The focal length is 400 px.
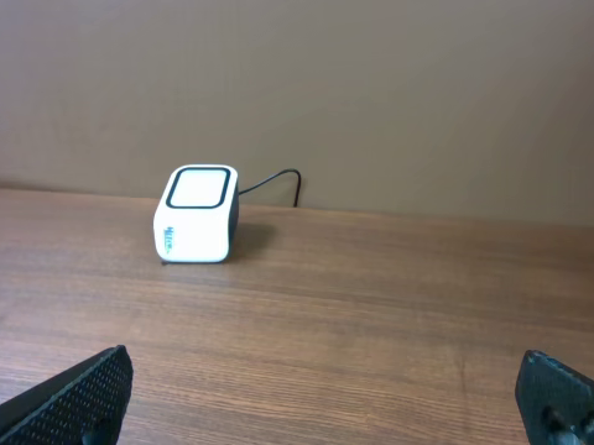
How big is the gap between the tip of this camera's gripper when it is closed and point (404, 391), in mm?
259

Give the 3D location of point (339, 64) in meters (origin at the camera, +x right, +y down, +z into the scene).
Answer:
(0.059, -0.217, 0.548)

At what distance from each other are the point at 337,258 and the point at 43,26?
54.8 centimetres

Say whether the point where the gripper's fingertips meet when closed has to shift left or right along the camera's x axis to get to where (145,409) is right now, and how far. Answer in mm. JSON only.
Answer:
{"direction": "left", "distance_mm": 121}

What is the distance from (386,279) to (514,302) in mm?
139

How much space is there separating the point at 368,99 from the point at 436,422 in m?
0.42

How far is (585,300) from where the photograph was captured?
16.32 inches

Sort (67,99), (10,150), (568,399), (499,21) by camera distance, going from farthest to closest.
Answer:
(10,150), (67,99), (499,21), (568,399)

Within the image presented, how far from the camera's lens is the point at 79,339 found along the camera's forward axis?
385 millimetres

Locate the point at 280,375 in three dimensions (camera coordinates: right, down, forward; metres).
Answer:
(-0.013, 0.128, 0.339)

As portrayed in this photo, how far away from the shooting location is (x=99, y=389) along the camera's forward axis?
0.277ft

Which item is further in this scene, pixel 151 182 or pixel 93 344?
pixel 151 182

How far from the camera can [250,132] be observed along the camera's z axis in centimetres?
61.9

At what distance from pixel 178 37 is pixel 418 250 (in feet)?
1.47

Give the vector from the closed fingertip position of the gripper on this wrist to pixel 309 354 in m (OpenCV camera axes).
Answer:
(0.006, 0.084, 0.265)

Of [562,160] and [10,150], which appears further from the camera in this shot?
[10,150]

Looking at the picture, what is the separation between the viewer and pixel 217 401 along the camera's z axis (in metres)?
0.32

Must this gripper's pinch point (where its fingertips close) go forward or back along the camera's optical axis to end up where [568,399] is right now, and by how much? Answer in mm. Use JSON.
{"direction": "back", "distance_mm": 22}

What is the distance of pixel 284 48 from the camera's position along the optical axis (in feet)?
1.82

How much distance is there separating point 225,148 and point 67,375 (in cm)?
58.3

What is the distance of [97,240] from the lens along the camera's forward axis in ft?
1.85

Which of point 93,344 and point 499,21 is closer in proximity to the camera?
point 93,344

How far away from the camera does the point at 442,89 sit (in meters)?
0.54

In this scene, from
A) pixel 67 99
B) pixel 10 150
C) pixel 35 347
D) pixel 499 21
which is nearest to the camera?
pixel 35 347

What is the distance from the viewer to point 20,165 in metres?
0.73

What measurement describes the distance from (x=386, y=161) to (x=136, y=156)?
406 millimetres

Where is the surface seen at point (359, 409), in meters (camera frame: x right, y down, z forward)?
(0.048, 0.144, 0.305)
